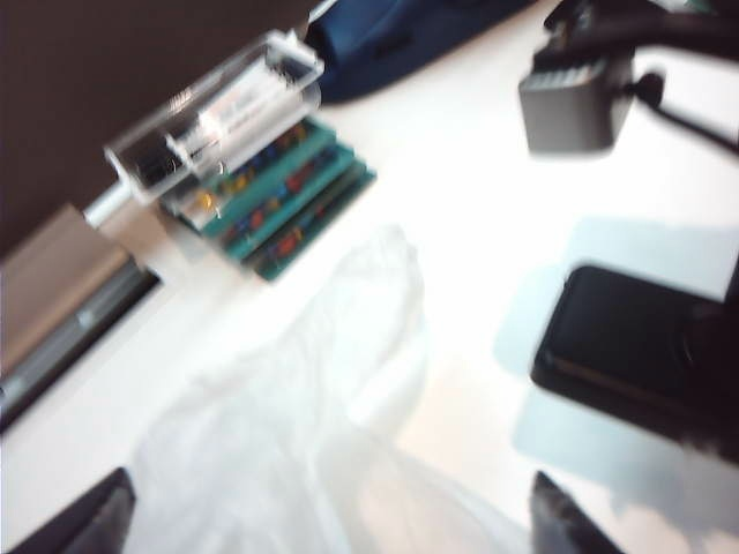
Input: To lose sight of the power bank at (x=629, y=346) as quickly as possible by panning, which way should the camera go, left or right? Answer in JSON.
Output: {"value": "left"}
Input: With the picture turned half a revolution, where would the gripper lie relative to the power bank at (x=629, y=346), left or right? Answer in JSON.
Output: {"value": "right"}
